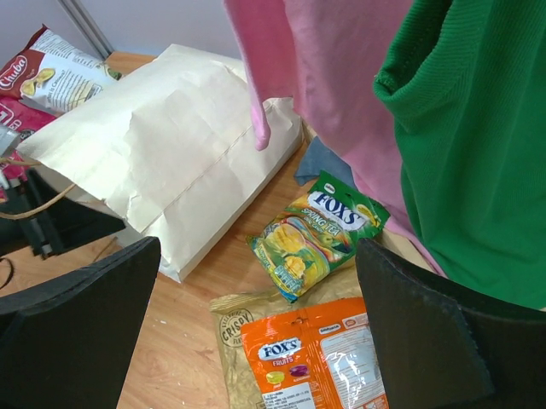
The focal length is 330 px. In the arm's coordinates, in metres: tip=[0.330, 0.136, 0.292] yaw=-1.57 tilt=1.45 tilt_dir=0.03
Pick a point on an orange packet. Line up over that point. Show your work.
Orange packet: pixel (311, 357)
Spot straight below the gripper: (308, 341)
Gap right in the picture ≈ 0.002 m
Gap up in the picture ≈ -0.015 m
Picture right, in the arm's axes = (cos(yaw), sin(yaw)) = (cos(-1.57), sin(-1.57)) = (0.001, -1.000)
Picture up, in the arm's axes = (-sin(yaw), cos(yaw)) = (1.000, 0.001)
Move = gap right * picture right + gap up * picture up = 0.002 * (0.001, -1.000) + (-0.015) * (1.000, 0.001) = (-0.015, -0.002) m
Target = tip + move = (0.330, 0.136) + (-0.015, -0.002) = (0.315, 0.134) m
Length of the move = sqrt((-0.015)^2 + (-0.002)^2) = 0.015 m
Lined up before moving (within 0.02 m)? 0.015 < 0.02, so yes
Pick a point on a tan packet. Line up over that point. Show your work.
Tan packet: pixel (234, 310)
Spot straight below the gripper: (308, 341)
Gap right in the picture ≈ -0.089 m
Gap up in the picture ≈ 0.044 m
Picture right, in the arm's axes = (cos(yaw), sin(yaw)) = (cos(-1.57), sin(-1.57)) = (0.001, -1.000)
Picture up, in the arm's axes = (-sin(yaw), cos(yaw)) = (1.000, 0.001)
Move = gap right * picture right + gap up * picture up = -0.089 * (0.001, -1.000) + 0.044 * (1.000, 0.001) = (0.044, 0.089) m
Target = tip + move = (0.330, 0.136) + (0.044, 0.089) = (0.374, 0.225) m
Length of the move = sqrt(0.044^2 + 0.089^2) = 0.099 m
Lined up before moving (within 0.02 m)? 0.099 >= 0.02, so no
